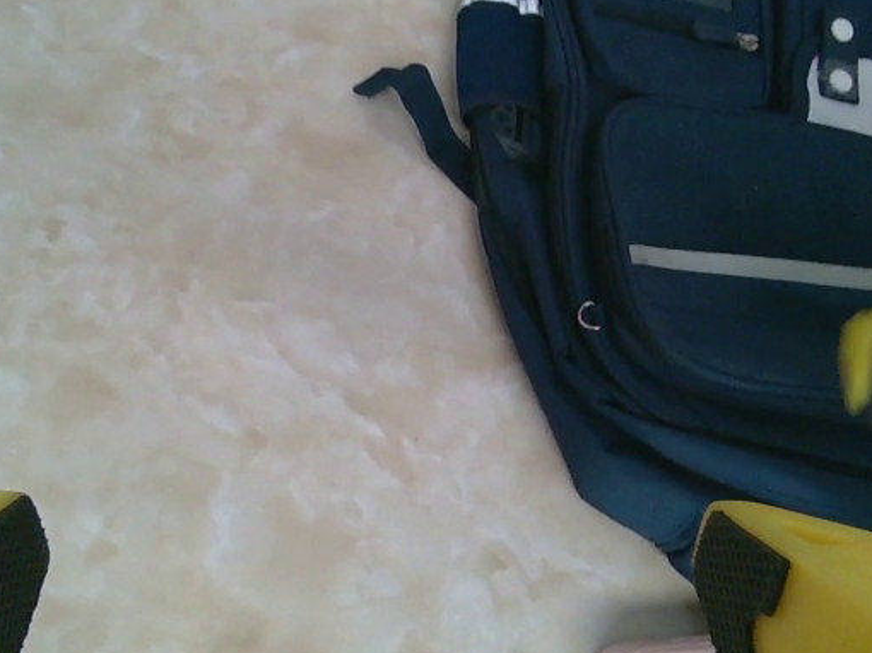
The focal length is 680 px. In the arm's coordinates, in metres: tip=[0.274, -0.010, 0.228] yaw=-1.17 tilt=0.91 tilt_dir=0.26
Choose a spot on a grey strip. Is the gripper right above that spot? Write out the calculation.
Grey strip: at (753, 267)
Going straight down, the gripper lands at: (275, 578)
Error right in the picture ≈ 0.203 m
Error up in the picture ≈ 0.130 m
Picture right, in the arm's axes = (cos(yaw), sin(yaw)) = (cos(-1.17), sin(-1.17)) = (0.390, -0.921)
Picture up, in the arm's axes = (-sin(yaw), cos(yaw)) = (0.921, 0.390)
Move = error right · picture right + error up · picture up = 0.203 · (0.390, -0.921) + 0.130 · (0.921, 0.390) = (0.199, -0.136) m
Goal = tip + move = (0.274, -0.010) + (0.199, -0.136) = (0.473, -0.146) m
Distance to move = √(0.199² + (-0.136)²) = 0.241 m
Lined up (within 0.02 m)? 0.241 ≥ 0.02, so no
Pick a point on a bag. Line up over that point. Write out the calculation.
Bag: at (688, 168)
Going straight down, the gripper lands at: (275, 578)
Error right in the picture ≈ 0.183 m
Error up in the picture ≈ 0.184 m
Picture right, in the arm's axes = (cos(yaw), sin(yaw)) = (cos(-1.17), sin(-1.17)) = (0.390, -0.921)
Picture up, in the arm's axes = (-sin(yaw), cos(yaw)) = (0.921, 0.390)
Move = error right · picture right + error up · picture up = 0.183 · (0.390, -0.921) + 0.184 · (0.921, 0.390) = (0.241, -0.097) m
Goal = tip + move = (0.274, -0.010) + (0.241, -0.097) = (0.515, -0.107) m
Distance to move = √(0.241² + (-0.097)²) = 0.260 m
Lined up already (within 0.02 m)? 0.260 ≥ 0.02, so no
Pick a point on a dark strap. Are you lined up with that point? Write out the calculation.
Dark strap: at (414, 84)
Going straight down, the gripper lands at: (275, 578)
Error right in the picture ≈ 0.059 m
Error up in the picture ≈ 0.254 m
Picture right, in the arm's axes = (cos(yaw), sin(yaw)) = (cos(-1.17), sin(-1.17)) = (0.390, -0.921)
Picture up, in the arm's axes = (-sin(yaw), cos(yaw)) = (0.921, 0.390)
Move = error right · picture right + error up · picture up = 0.059 · (0.390, -0.921) + 0.254 · (0.921, 0.390) = (0.257, 0.045) m
Goal = tip + move = (0.274, -0.010) + (0.257, 0.045) = (0.531, 0.035) m
Distance to move = √(0.257² + 0.045²) = 0.261 m
Lined up (within 0.02 m)? 0.261 ≥ 0.02, so no
